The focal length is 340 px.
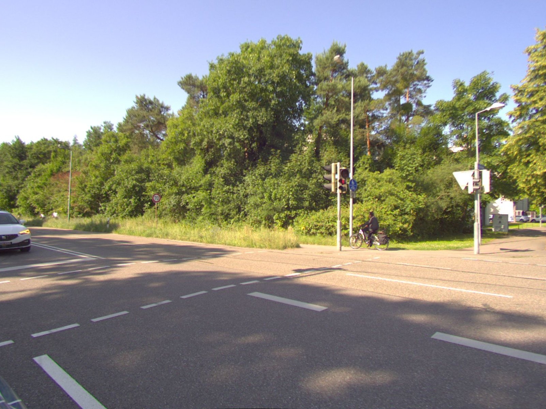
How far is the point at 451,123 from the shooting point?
25391 millimetres

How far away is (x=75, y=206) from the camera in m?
39.7

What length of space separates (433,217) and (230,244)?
12124 mm

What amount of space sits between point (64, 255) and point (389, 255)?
1127 cm

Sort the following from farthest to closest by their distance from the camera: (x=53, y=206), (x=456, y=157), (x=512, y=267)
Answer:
(x=53, y=206) → (x=456, y=157) → (x=512, y=267)

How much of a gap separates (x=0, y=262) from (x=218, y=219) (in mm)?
15065

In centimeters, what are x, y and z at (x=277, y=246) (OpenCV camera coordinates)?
(20, 170, 1406)

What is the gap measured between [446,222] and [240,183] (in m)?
15.3

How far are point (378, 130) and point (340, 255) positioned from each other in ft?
95.4

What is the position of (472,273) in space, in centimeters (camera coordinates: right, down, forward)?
(499, 167, 878)

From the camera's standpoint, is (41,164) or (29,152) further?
(41,164)

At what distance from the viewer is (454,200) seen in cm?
2162

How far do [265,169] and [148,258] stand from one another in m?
14.3

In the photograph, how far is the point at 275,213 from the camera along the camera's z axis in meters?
21.2

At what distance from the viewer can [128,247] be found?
14159 millimetres

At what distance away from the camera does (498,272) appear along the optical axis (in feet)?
29.9

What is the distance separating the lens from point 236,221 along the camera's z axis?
917 inches

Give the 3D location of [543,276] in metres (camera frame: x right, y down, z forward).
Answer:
(6.48, 1.69, 8.52)

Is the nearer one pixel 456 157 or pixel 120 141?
pixel 456 157

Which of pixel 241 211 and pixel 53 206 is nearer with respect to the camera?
pixel 241 211

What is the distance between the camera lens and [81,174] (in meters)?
42.8

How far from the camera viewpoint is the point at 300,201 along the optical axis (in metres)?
20.8

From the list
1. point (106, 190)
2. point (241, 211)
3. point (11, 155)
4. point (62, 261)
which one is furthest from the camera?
point (11, 155)
